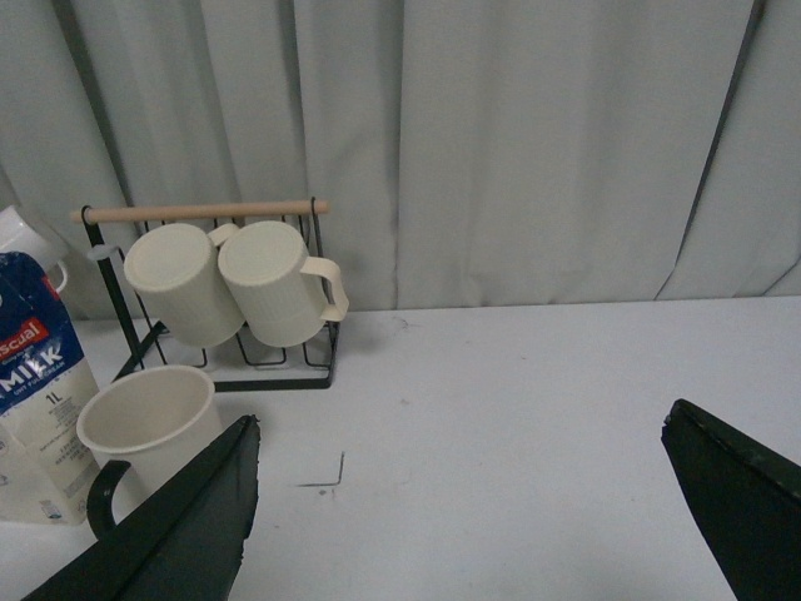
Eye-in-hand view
How far is the cup at x=270, y=274 from where the picture was taken (centimetres)? No need to be exact. Just the number.
=> 41
I'm about to grab the cup at x=270, y=274. How wide is it (centimetres)? No need to be exact. Just the number.
=> 8
Sanity check: how long is the cup at x=270, y=274 really (centimetres)? No need to be exact. Just the number.
=> 12
